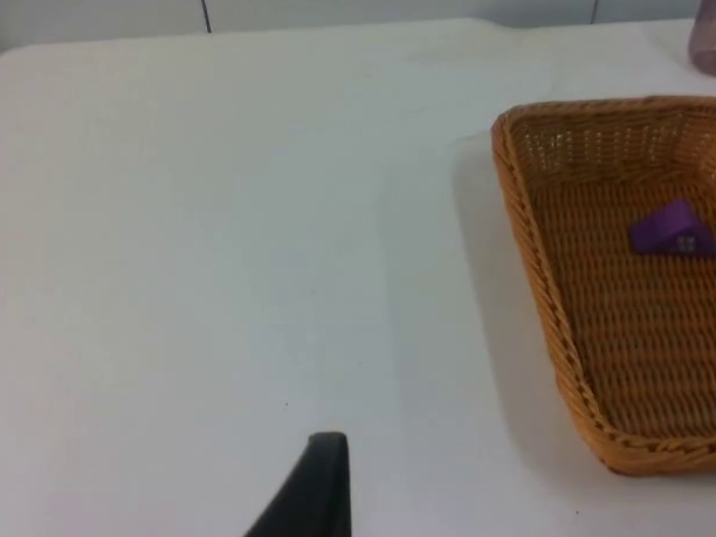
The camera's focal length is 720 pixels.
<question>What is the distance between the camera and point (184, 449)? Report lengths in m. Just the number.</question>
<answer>0.440</answer>
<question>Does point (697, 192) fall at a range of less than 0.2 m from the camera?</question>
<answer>no</answer>
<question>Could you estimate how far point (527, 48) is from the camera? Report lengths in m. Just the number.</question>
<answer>0.730</answer>
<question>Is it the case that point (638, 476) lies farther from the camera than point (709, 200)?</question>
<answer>no</answer>
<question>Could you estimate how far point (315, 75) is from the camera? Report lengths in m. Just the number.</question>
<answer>0.710</answer>
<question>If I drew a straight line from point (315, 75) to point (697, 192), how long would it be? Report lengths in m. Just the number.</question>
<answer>0.364</answer>
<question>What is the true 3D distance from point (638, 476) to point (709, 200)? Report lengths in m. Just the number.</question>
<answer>0.250</answer>
